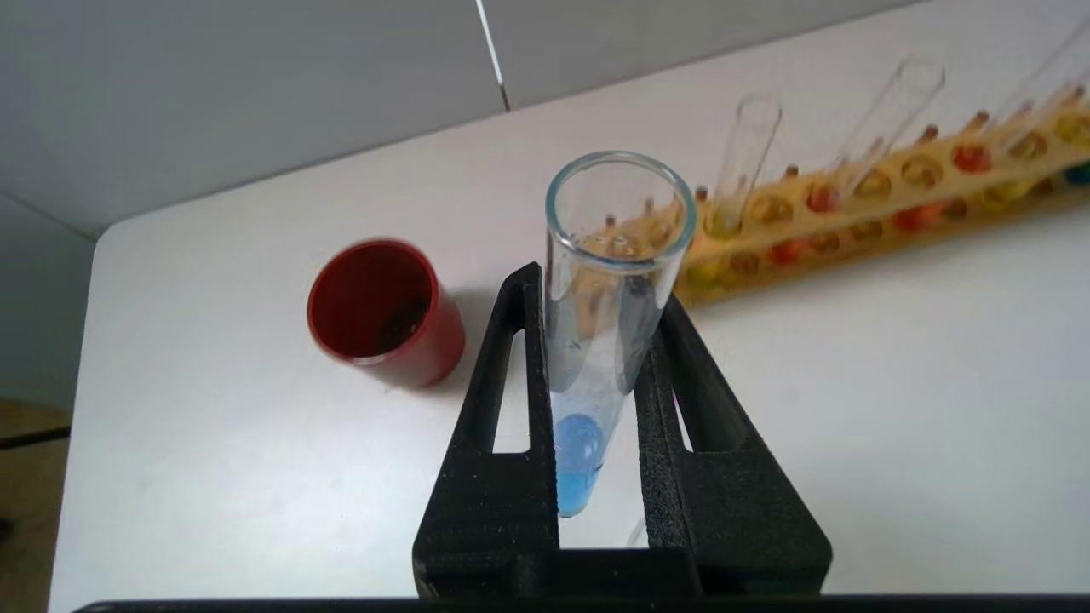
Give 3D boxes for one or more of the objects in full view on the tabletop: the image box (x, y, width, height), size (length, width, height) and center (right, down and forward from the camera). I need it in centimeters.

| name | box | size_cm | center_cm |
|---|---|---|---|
| red plastic cup | [307, 239, 158, 148] | [8.3, 8.0, 9.2] | [-9.7, 1.1, 37.1] |

